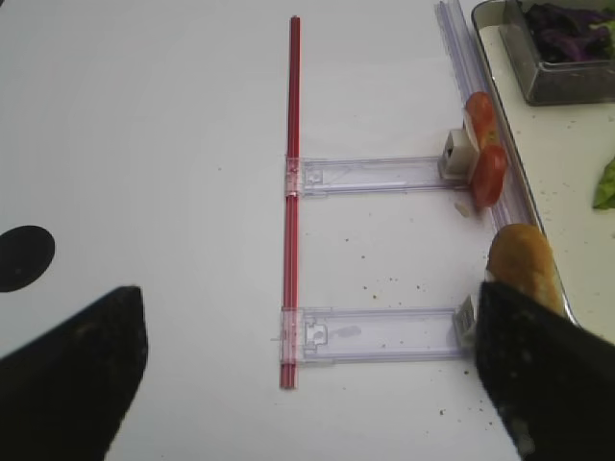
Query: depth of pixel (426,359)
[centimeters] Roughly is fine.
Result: 32
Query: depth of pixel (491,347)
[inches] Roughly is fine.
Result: 4
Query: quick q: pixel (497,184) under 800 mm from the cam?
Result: yes
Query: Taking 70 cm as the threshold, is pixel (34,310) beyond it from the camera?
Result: no
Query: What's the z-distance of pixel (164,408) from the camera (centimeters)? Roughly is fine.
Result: 31
